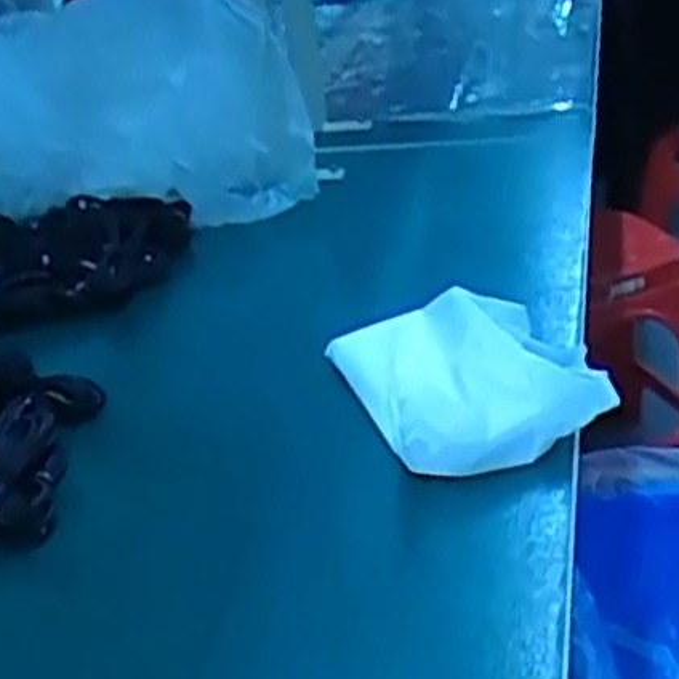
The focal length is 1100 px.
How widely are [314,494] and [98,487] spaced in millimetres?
148

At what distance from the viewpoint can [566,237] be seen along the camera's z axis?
0.920m

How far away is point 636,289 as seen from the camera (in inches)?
64.29

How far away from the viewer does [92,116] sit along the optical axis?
1.013 meters

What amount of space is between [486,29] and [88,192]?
0.775 meters

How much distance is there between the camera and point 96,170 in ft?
3.436

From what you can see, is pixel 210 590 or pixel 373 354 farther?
pixel 373 354

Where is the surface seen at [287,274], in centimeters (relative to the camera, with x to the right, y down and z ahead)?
(-5.0, -6.2, 105.8)

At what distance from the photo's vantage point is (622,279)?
1.650 metres

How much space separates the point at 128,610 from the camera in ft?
2.061

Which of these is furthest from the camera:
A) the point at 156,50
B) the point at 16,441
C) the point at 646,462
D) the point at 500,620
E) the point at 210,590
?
the point at 646,462

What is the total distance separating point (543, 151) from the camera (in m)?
1.069

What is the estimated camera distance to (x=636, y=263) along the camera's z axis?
1.665 metres

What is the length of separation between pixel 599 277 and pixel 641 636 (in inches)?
20.98

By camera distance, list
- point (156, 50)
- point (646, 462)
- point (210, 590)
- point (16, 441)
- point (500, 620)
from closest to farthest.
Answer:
point (500, 620)
point (210, 590)
point (16, 441)
point (156, 50)
point (646, 462)

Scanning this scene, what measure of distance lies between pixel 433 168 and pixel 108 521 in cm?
59.0

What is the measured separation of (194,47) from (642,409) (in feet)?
4.257

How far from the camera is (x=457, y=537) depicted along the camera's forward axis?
0.633 metres

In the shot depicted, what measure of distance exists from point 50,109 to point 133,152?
3.22 inches

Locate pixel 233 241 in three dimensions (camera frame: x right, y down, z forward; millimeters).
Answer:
(-102, -93, 1056)

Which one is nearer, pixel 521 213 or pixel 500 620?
pixel 500 620

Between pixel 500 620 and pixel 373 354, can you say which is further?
pixel 373 354

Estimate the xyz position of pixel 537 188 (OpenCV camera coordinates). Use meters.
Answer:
(0.185, -0.141, 1.042)
